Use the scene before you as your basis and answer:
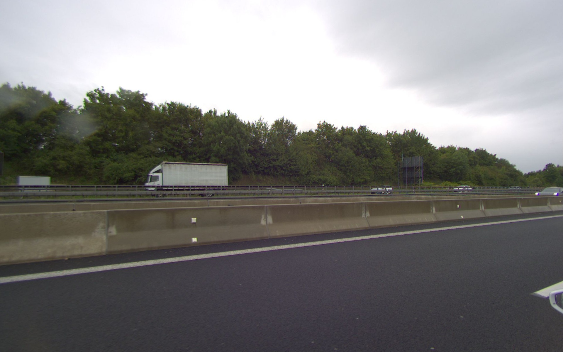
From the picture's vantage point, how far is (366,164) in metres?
62.8

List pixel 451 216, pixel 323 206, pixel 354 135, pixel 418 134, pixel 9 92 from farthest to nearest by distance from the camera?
pixel 418 134, pixel 354 135, pixel 9 92, pixel 451 216, pixel 323 206

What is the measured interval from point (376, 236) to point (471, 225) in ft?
14.2

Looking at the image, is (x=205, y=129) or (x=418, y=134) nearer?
(x=205, y=129)

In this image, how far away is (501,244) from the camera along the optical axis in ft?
22.2

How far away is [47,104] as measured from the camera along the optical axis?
37142 mm

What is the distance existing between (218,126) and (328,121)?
2719 centimetres

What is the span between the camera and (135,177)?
39.6 meters

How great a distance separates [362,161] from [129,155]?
43.5 m

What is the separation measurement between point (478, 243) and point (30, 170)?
1753 inches

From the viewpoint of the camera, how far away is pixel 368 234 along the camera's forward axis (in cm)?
774

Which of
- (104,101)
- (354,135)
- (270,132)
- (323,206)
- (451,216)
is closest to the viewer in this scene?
(323,206)

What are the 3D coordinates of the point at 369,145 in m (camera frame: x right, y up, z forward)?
(18.50, 6.70, 62.61)

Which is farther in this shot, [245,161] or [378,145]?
[378,145]

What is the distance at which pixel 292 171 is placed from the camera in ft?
172

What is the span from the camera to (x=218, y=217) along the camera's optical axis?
6825 mm

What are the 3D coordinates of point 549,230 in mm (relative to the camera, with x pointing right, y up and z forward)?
(8280, -1572, 8998)

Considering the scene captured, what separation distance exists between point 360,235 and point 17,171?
42.6 meters

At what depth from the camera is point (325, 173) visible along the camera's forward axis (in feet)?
182

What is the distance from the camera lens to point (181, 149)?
43.6 m

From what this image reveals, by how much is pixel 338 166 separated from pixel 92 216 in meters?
54.9

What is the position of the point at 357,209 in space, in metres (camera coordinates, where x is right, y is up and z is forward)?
(2.34, -0.93, 9.11)
